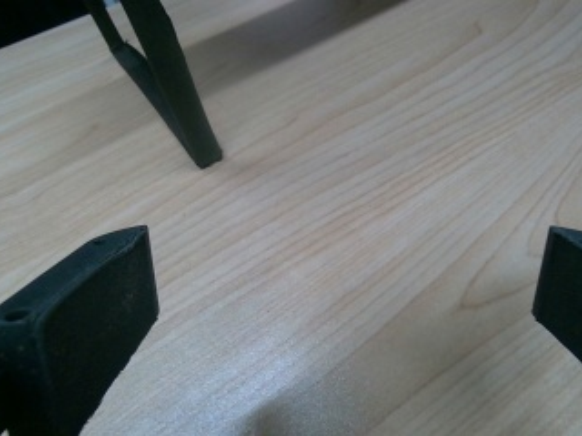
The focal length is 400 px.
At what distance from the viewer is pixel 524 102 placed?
185 millimetres

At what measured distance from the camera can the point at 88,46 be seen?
0.363 meters

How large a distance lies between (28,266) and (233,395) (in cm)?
12.3

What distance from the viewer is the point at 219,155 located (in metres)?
0.203

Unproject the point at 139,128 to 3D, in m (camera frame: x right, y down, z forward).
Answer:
(-0.093, -0.055, 0.245)

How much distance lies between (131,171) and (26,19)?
1.556 metres

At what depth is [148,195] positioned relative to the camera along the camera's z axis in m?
0.200

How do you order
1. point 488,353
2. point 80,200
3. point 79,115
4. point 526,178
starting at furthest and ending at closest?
point 79,115 → point 80,200 → point 526,178 → point 488,353

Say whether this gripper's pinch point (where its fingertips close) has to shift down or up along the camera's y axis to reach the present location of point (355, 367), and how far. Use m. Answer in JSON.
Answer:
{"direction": "down", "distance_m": 0.039}

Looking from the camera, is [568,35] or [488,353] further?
[568,35]

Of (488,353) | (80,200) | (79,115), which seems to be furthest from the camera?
(79,115)

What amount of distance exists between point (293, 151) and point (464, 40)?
5.17 inches

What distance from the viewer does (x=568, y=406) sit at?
103mm

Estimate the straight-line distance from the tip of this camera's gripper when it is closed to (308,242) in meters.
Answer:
0.046

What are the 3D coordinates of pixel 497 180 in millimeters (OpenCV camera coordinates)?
(84, -15, 158)

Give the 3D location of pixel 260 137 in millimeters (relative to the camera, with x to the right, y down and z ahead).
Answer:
(-16, -43, 212)

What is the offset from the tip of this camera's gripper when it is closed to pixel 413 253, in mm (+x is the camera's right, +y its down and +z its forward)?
(32, 6, 31)

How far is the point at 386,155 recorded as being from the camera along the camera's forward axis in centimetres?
18.2

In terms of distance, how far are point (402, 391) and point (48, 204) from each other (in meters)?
0.198

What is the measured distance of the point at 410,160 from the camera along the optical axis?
6.93 inches

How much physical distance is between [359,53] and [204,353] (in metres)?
0.202

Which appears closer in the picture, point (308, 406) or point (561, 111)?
point (308, 406)

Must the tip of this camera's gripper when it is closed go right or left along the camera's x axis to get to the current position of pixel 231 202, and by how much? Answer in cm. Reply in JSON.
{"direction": "left", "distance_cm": 4.0}

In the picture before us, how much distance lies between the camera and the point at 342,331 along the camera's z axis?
5.16 inches

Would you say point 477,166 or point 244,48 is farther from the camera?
point 244,48

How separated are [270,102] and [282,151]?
48 millimetres

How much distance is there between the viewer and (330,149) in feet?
0.634
